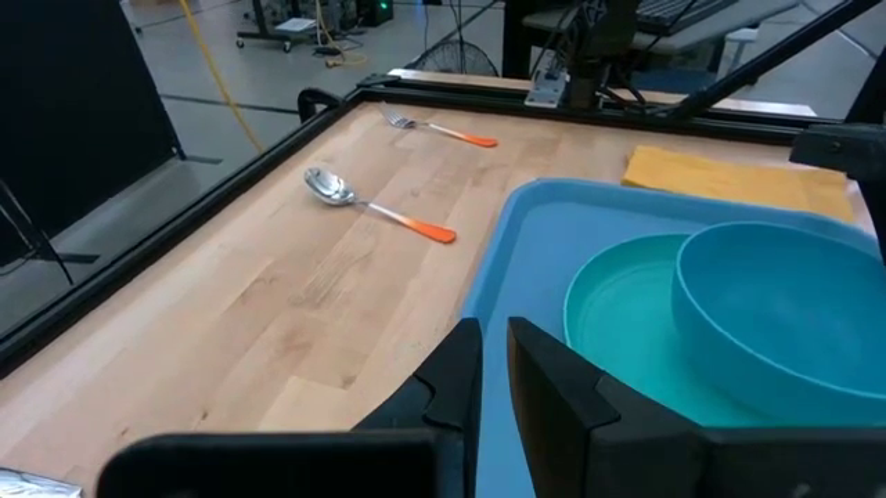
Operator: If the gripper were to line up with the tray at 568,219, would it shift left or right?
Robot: right
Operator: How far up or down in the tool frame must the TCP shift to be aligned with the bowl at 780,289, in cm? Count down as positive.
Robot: +8.1
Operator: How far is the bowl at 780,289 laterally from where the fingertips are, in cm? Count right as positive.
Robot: +23.4
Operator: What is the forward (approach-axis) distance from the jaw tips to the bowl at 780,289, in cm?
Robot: 20.1
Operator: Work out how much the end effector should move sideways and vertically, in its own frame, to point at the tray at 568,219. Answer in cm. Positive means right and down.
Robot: [+12.0, +7.5]
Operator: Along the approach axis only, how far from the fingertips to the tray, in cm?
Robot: 37.3
